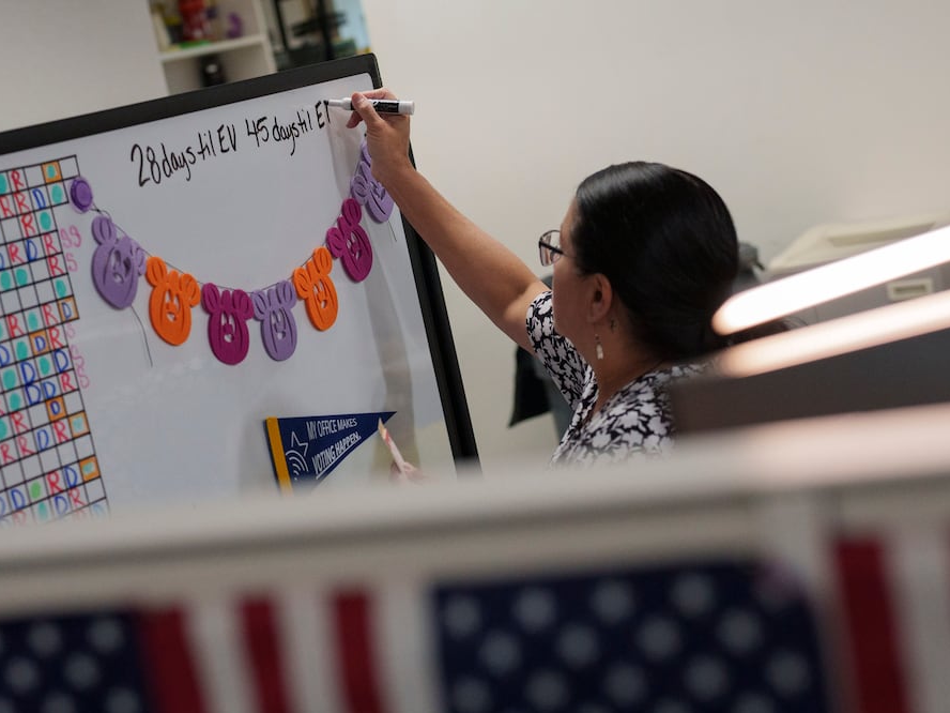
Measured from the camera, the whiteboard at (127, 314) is 10 ft away.
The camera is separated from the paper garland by 10 ft.
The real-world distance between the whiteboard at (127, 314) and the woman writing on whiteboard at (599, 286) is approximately 2 ft.
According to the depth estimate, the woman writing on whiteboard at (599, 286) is 11 ft from the camera.
